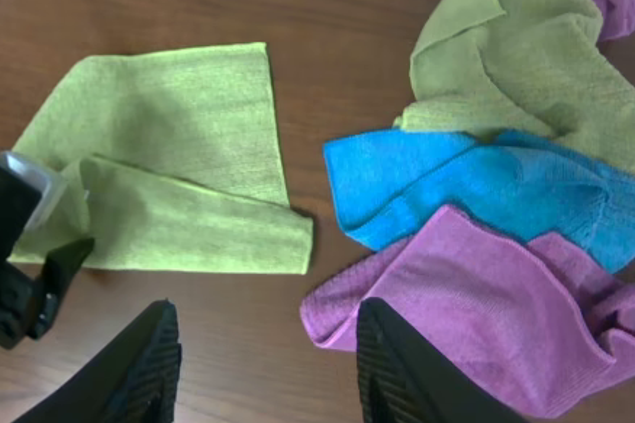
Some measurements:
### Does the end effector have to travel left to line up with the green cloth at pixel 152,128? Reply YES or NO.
YES

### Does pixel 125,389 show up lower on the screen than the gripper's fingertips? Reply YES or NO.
YES

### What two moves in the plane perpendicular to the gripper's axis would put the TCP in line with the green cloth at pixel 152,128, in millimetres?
left 107; down 86

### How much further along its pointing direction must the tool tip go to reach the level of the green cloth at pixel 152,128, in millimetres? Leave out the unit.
349

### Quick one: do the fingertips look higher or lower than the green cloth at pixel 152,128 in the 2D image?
lower

